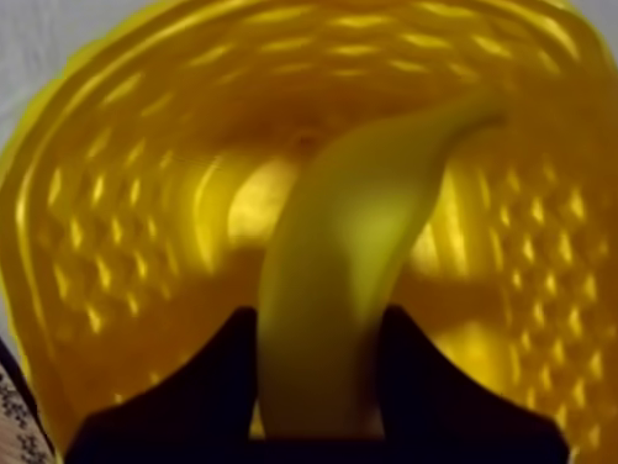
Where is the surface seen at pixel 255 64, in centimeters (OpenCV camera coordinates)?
(-2.0, -6.1, 16.7)

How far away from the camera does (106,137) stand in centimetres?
15.0

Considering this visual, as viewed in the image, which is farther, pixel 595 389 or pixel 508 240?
pixel 508 240

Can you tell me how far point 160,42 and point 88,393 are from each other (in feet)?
0.366

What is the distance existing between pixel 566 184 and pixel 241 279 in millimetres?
144

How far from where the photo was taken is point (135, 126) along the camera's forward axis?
0.525 feet

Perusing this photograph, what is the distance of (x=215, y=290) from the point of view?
21.8 cm

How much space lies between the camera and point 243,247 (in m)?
0.218

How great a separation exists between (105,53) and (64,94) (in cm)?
1.6

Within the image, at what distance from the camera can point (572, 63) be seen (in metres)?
0.122

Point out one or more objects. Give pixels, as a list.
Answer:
- banana [354, 222]

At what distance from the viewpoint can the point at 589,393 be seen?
14.6 centimetres

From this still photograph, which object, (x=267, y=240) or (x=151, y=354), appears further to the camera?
(x=267, y=240)

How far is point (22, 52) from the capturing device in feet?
0.747

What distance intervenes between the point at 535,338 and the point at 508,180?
6.7 centimetres

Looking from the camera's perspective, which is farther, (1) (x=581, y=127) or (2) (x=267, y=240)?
(2) (x=267, y=240)

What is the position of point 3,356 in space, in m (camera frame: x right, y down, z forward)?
(-0.174, 0.069, 0.225)

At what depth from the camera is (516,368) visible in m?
0.194
